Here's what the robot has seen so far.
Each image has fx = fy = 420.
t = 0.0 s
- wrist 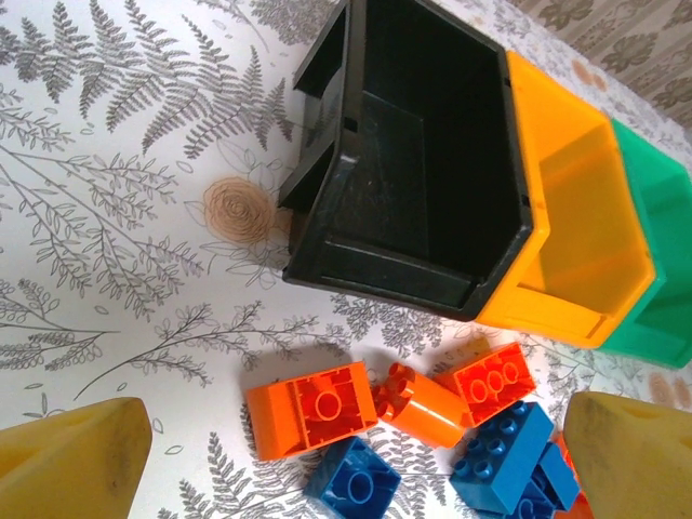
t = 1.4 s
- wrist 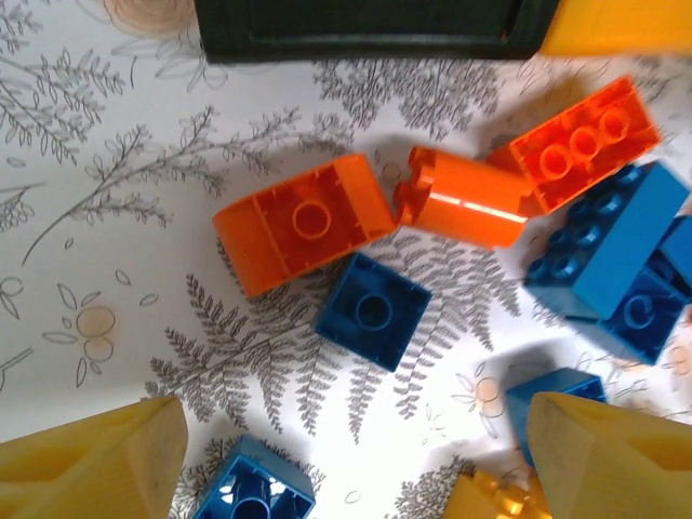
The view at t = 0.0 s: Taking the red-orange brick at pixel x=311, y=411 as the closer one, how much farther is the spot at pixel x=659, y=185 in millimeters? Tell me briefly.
Looks like 204 mm.
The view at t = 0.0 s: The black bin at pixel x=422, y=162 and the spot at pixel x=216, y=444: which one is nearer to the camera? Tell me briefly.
That would be the spot at pixel x=216, y=444.
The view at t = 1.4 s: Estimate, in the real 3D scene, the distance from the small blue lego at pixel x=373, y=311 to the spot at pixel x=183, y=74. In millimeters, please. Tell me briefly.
Estimated: 116 mm.
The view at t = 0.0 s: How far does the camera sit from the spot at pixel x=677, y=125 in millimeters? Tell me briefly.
It's about 680 mm away.
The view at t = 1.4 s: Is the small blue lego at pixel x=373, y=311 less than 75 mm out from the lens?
No.
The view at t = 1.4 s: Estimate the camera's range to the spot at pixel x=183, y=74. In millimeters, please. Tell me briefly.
I'd say 161 mm.
